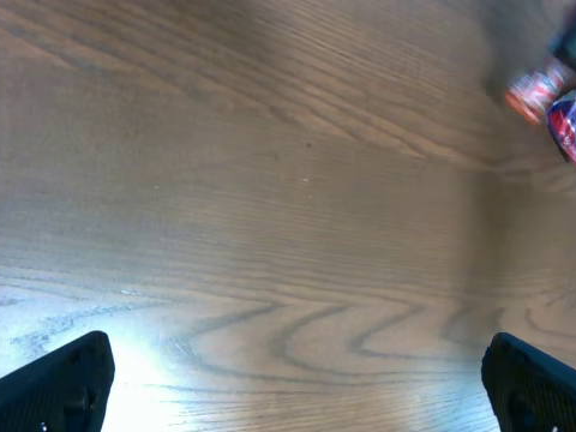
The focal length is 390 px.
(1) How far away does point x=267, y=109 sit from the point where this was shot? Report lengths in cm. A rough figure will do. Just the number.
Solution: 38
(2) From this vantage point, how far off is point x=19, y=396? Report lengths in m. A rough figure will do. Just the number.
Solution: 0.07
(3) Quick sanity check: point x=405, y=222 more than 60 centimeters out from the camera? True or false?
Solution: False
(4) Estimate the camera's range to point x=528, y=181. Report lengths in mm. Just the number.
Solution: 556
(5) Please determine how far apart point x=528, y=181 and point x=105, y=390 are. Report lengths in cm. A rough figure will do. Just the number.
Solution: 61
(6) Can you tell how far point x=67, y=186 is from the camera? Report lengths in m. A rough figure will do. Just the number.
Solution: 0.31
